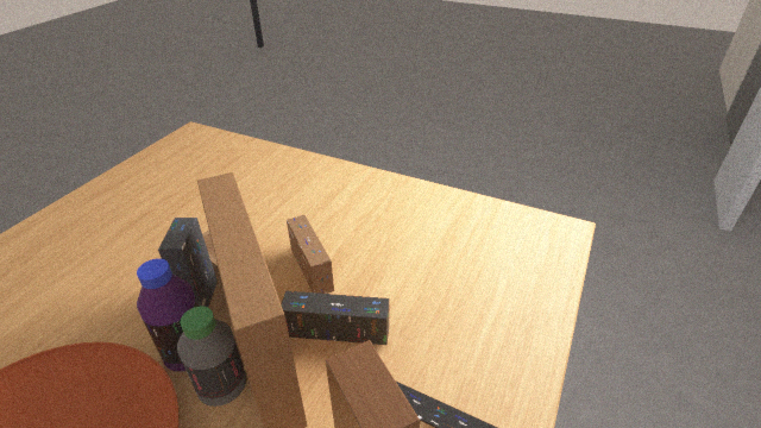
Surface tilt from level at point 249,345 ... 90 degrees
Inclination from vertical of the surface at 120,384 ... 90 degrees
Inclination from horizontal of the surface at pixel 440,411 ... 0 degrees
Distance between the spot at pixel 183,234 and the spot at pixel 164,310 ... 102 mm
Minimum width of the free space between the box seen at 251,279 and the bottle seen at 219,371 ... 6 mm
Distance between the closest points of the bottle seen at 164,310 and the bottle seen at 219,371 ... 12 mm
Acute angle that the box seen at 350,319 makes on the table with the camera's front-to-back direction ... 83 degrees
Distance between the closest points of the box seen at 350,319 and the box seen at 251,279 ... 7 mm
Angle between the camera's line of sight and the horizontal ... 38 degrees
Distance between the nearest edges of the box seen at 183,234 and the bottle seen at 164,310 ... 26 mm
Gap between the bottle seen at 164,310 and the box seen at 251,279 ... 34 mm
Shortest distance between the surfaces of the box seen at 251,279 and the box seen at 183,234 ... 18 mm
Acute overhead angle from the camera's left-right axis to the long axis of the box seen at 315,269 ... 65 degrees
